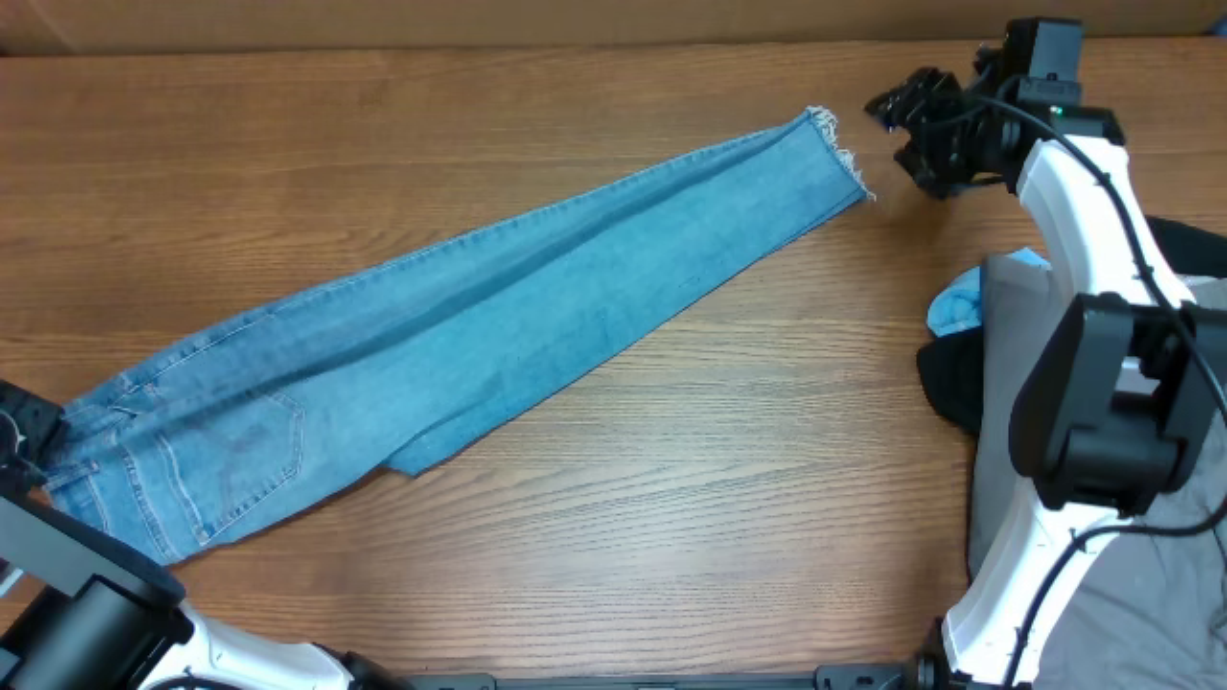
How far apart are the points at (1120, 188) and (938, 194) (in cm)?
26.8
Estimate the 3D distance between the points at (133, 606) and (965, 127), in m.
0.732
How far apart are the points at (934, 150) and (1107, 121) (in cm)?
17.2
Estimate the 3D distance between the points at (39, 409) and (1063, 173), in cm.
84.0
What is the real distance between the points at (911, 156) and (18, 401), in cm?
83.6
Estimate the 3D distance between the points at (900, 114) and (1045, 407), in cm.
39.1
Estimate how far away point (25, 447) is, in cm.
73.1
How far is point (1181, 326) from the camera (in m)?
0.530
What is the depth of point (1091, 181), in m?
0.609
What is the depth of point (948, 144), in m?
0.800
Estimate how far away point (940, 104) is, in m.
0.816
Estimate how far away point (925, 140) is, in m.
0.821
